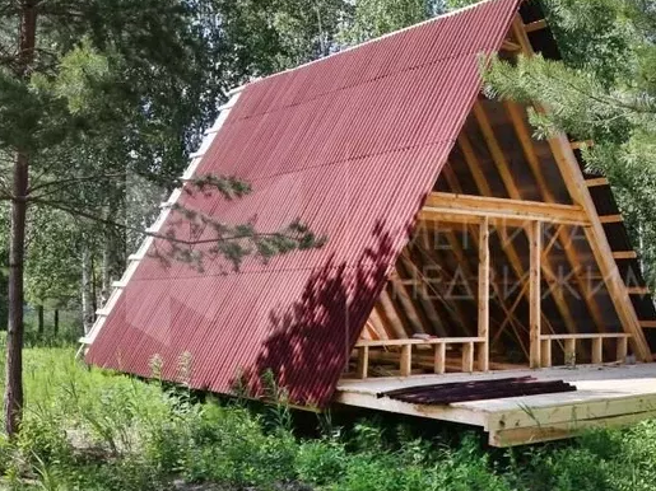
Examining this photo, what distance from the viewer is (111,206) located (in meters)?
18.4

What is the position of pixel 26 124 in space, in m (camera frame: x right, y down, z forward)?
(-1.97, -0.80, 6.22)

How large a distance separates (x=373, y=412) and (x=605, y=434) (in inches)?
92.6

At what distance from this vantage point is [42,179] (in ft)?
38.2

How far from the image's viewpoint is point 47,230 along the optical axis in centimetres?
2294

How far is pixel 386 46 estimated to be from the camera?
1092 centimetres

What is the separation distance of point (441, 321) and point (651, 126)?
22.6 ft

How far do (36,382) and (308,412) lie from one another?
13.2 feet

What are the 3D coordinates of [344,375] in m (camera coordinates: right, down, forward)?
(0.17, 1.27, 8.67)

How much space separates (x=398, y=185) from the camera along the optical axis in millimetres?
8544

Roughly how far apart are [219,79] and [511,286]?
14931 mm

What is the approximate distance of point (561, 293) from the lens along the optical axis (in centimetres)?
1078

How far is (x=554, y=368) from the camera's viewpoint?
10.3 m

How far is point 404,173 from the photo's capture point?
8.58 metres

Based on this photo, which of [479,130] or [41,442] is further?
[479,130]

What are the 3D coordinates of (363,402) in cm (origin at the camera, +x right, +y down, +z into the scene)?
(32, 140, 792)

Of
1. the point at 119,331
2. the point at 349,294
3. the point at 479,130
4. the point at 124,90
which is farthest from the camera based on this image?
the point at 119,331

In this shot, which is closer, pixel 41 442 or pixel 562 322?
pixel 41 442

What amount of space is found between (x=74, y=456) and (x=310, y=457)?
6.33 feet

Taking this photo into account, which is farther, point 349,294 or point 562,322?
point 562,322

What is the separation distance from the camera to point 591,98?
178 inches

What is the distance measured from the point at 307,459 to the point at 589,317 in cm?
512

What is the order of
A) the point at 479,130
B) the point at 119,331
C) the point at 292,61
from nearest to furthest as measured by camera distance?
the point at 479,130
the point at 119,331
the point at 292,61
